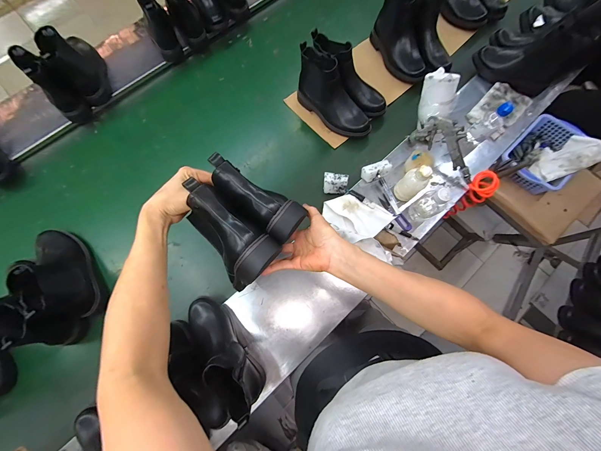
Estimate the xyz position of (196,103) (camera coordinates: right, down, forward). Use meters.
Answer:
(-0.355, -0.420, 0.866)

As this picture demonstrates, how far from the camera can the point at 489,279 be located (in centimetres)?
147.2

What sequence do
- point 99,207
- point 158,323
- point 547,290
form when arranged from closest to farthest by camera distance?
point 158,323, point 99,207, point 547,290

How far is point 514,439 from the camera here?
18.4 cm

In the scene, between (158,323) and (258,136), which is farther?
(258,136)

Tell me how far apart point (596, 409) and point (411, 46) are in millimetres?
985

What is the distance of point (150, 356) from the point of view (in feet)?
0.877

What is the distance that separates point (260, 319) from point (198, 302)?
0.509 feet

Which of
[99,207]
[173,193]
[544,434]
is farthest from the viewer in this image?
[99,207]

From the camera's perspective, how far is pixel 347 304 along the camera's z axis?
63.1cm

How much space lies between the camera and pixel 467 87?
0.822 metres

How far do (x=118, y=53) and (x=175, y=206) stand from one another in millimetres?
929

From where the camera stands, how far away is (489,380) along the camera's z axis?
0.229 metres

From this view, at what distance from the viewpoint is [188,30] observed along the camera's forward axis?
83.2 cm

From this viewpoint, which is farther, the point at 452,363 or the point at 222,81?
the point at 222,81

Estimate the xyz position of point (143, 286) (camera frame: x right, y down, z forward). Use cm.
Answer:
(-18.9, 7.3, 30.4)

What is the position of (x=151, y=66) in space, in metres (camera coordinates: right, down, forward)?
(-0.541, -0.580, 0.920)

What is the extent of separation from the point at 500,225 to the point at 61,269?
5.042ft

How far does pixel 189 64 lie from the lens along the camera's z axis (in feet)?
3.005

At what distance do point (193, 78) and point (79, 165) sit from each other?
0.466 m

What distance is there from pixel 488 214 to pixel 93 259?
148.7 cm

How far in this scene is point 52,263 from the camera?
1.918 feet

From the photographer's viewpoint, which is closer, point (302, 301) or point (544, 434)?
point (544, 434)
